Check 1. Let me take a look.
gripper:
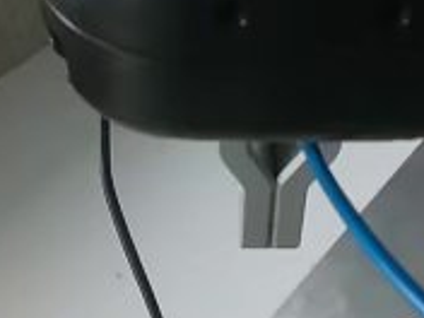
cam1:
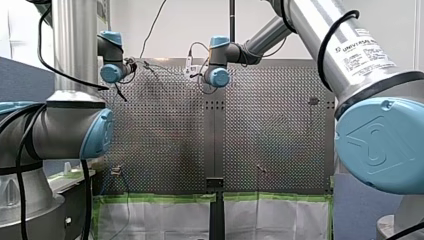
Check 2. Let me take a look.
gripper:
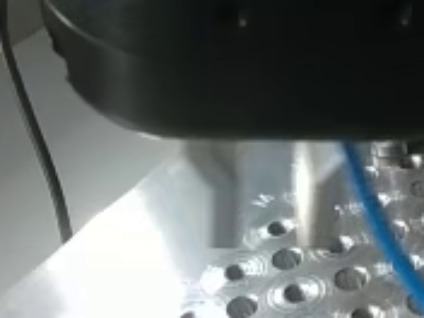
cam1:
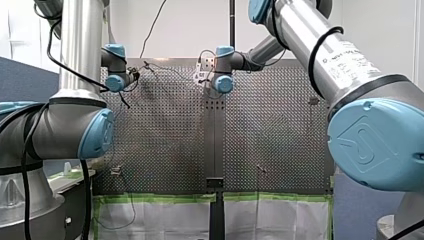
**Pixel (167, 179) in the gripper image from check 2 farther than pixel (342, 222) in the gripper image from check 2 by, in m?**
0.04 m

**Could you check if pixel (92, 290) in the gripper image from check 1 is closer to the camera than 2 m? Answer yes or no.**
yes

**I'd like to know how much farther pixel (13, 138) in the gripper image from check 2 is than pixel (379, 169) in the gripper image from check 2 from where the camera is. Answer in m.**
1.73 m

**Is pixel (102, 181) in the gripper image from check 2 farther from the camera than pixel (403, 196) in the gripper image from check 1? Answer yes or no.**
yes

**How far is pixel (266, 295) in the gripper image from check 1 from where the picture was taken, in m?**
1.24 m

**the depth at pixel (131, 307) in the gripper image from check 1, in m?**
1.32 m

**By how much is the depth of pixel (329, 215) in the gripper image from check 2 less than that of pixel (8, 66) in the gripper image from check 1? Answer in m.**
2.34 m

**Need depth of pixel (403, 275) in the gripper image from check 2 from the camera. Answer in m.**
0.18 m

